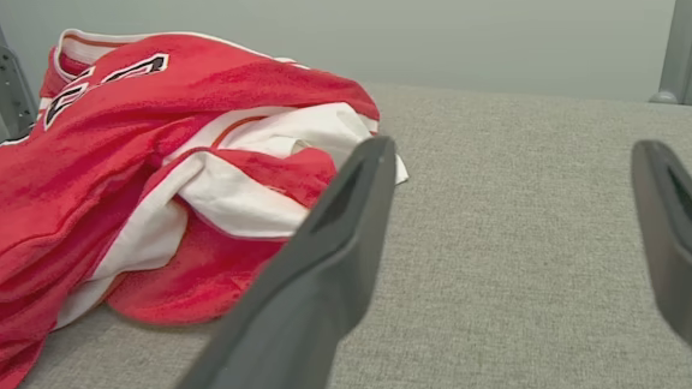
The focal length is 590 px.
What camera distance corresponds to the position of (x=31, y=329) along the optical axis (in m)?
0.298

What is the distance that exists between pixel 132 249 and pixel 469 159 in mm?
206

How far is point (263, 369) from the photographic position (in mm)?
71

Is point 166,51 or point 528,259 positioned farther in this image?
point 166,51

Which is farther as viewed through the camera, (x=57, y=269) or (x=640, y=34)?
(x=640, y=34)

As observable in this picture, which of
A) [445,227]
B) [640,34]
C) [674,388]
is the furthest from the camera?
[640,34]

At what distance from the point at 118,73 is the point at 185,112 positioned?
5.8 centimetres

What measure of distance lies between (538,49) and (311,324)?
731 mm

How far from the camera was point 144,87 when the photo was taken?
325mm

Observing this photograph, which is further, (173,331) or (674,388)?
(173,331)

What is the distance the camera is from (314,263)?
0.080m

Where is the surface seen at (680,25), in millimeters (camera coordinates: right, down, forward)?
(419, -212, 654)

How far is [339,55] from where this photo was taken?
0.828m

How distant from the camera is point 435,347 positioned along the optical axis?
0.277m

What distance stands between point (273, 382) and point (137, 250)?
0.242 metres

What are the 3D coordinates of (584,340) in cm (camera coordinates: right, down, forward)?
(11.1, 7.0, 26.5)

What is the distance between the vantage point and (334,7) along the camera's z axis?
0.786 metres

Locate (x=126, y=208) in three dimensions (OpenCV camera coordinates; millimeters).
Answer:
(-101, 5, 312)

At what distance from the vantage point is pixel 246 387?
2.72 inches

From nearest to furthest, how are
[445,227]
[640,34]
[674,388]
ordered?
1. [674,388]
2. [445,227]
3. [640,34]

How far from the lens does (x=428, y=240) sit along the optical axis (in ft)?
1.089

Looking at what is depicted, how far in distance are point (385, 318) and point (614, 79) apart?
1.914 ft

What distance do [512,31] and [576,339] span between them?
21.72 inches
